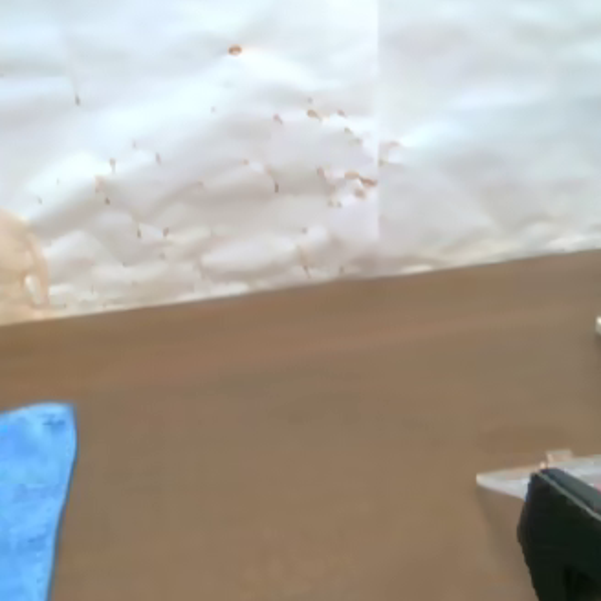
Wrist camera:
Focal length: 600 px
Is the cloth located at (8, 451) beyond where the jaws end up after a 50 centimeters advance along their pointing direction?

no

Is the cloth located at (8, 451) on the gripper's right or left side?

Left, I think.

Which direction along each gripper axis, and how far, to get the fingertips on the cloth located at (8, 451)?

Go 16.9 centimeters to the left, 21.2 centimeters down and 23.6 centimeters forward.

